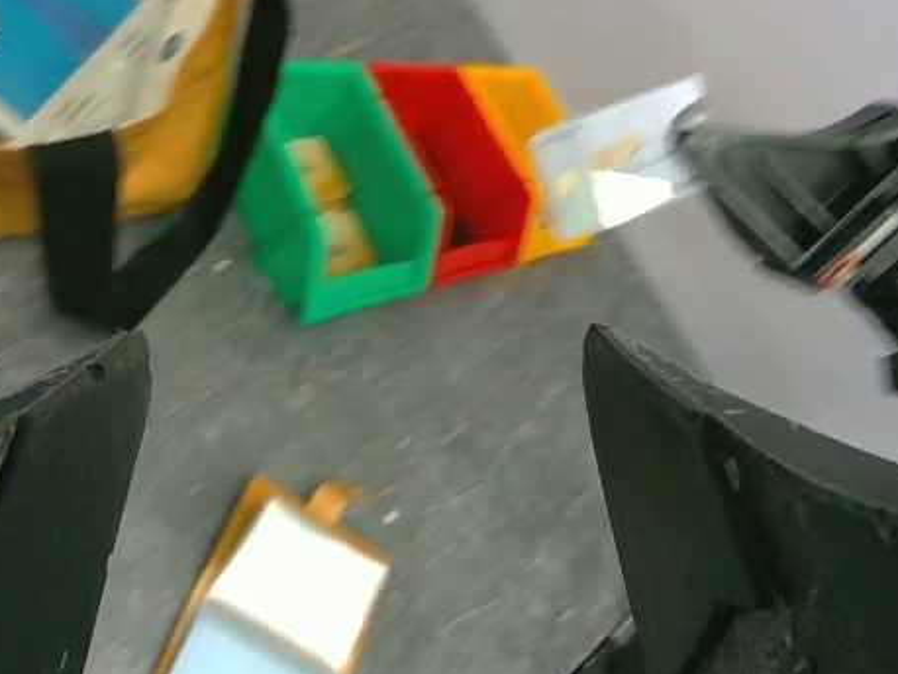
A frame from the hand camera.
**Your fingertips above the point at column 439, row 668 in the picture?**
Yes

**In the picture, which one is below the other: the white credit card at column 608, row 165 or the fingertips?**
The fingertips

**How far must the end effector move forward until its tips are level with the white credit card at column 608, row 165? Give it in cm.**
18.2 centimeters

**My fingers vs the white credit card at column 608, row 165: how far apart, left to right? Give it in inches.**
Right: 4.5 inches

